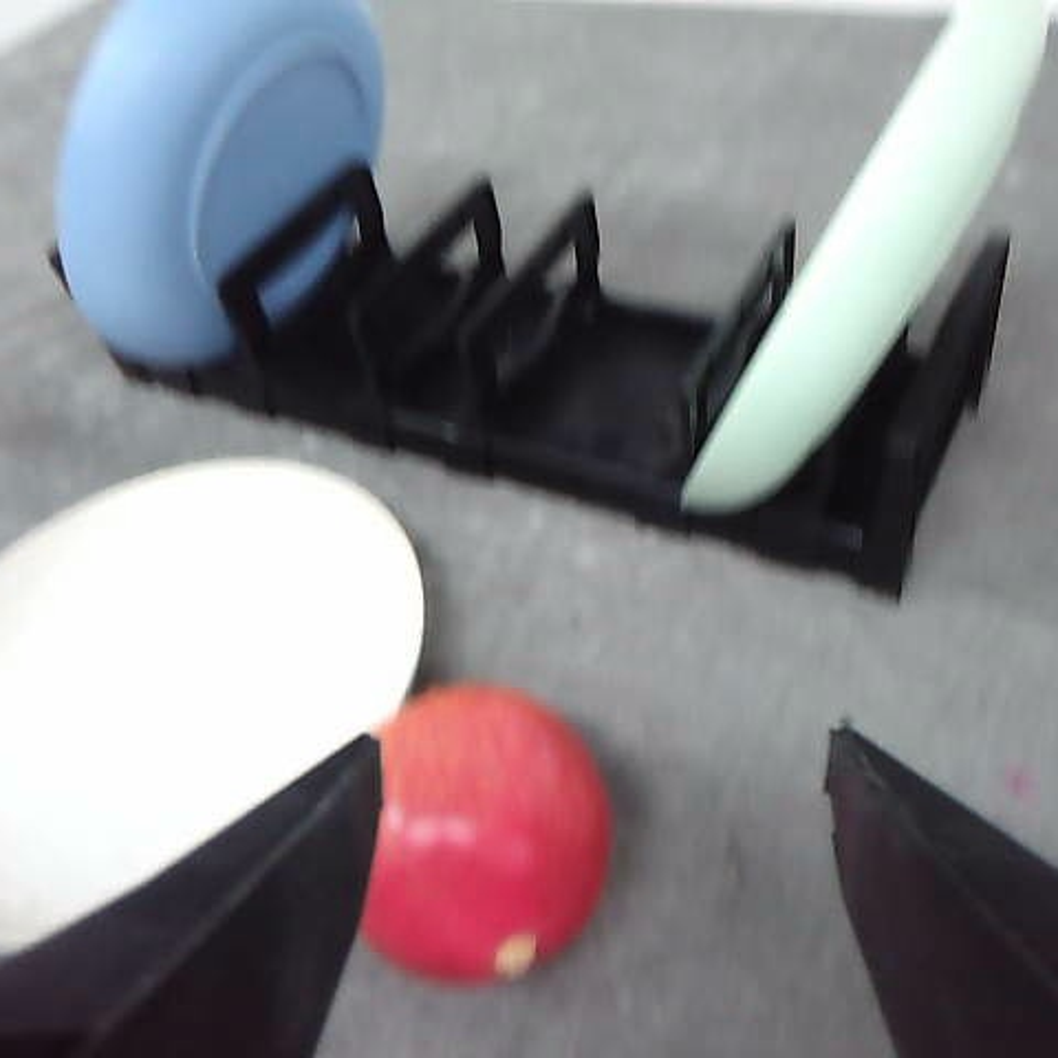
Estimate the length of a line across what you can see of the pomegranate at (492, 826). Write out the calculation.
True size ≈ 7.6 cm
Edges: (476, 981), (507, 687)
Size in pixels = √((507 - 476)² + (981 - 687)²) = 296 px
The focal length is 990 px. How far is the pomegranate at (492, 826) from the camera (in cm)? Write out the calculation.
Distance = focal length · true size / size in pixels = 990 · 7.6 / 296 = 25.4 cm
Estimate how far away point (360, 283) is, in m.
0.51
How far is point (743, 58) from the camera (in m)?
0.64
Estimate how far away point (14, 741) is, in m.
0.38
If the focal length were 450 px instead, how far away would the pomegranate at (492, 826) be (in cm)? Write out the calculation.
Distance = focal length · true size / size in pixels = 450 · 7.6 / 296 = 11.6 cm
